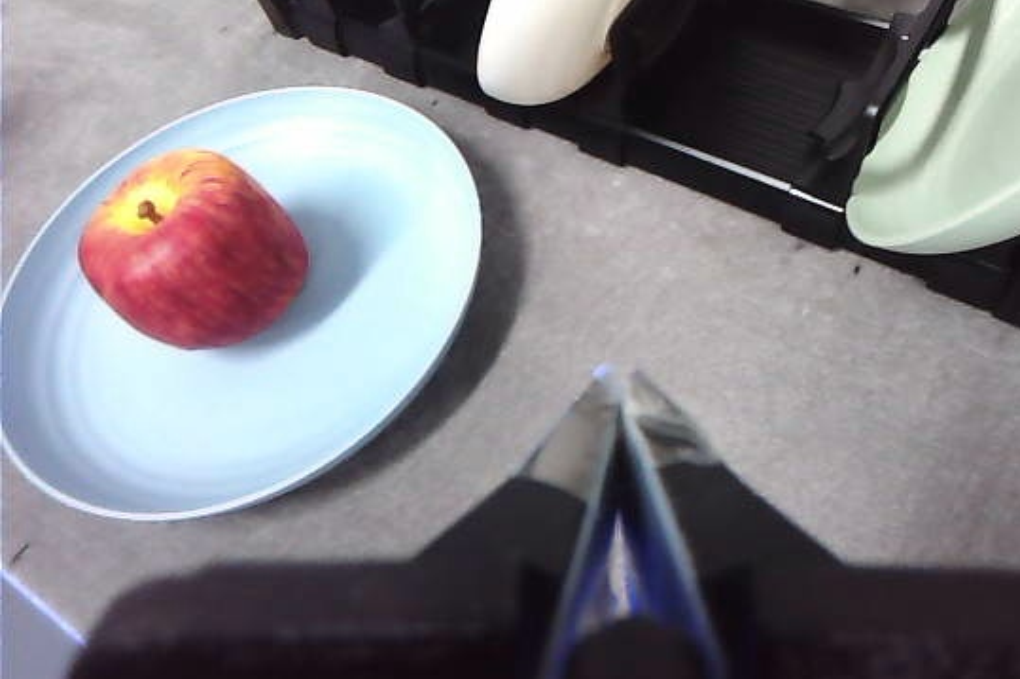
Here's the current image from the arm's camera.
In the real world, how wide is the apple?
[a] 15.0cm
[b] 3.5cm
[c] 7.3cm
c
Distance between the rack @ (738, 95) and the apple @ (192, 250) please
[a] 23.4cm
[b] 11.5cm
[c] 5.6cm
a
